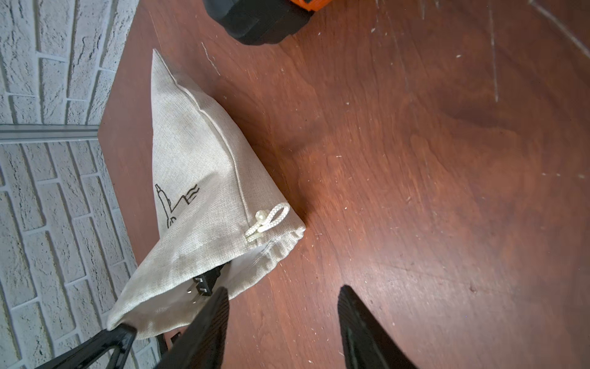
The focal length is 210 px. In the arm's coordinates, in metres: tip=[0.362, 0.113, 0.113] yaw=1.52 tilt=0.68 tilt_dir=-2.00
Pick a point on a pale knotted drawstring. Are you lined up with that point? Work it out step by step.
Pale knotted drawstring: at (265, 223)
Spot straight below the gripper: (360, 222)
Offset right in the picture ≈ -0.060 m
Offset up in the picture ≈ 0.001 m
Picture right, in the arm's axes = (cos(yaw), sin(yaw)) = (cos(1.52), sin(1.52)) = (0.051, 0.999)
Picture up, in the arm's axes = (-sin(yaw), cos(yaw)) = (-0.999, 0.051)
Move = offset right * picture right + offset up * picture up = -0.060 * (0.051, 0.999) + 0.001 * (-0.999, 0.051) = (-0.004, -0.060) m
New position = tip + move = (0.362, 0.113) + (-0.004, -0.060) = (0.358, 0.053) m
Length of the move = sqrt((-0.004)^2 + (-0.060)^2) = 0.060 m
Lined up (within 0.02 m)? 0.060 >= 0.02, so no
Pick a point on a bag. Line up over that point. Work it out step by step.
Bag: at (214, 185)
Spot straight below the gripper: (360, 222)
Offset right in the picture ≈ -0.122 m
Offset up in the picture ≈ 0.022 m
Picture right, in the arm's axes = (cos(yaw), sin(yaw)) = (cos(1.52), sin(1.52)) = (0.051, 0.999)
Picture up, in the arm's axes = (-sin(yaw), cos(yaw)) = (-0.999, 0.051)
Move = offset right * picture right + offset up * picture up = -0.122 * (0.051, 0.999) + 0.022 * (-0.999, 0.051) = (-0.028, -0.121) m
New position = tip + move = (0.362, 0.113) + (-0.028, -0.121) = (0.334, -0.008) m
Length of the move = sqrt((-0.028)^2 + (-0.121)^2) = 0.124 m
Lined up already (within 0.02 m)? 0.124 >= 0.02, so no
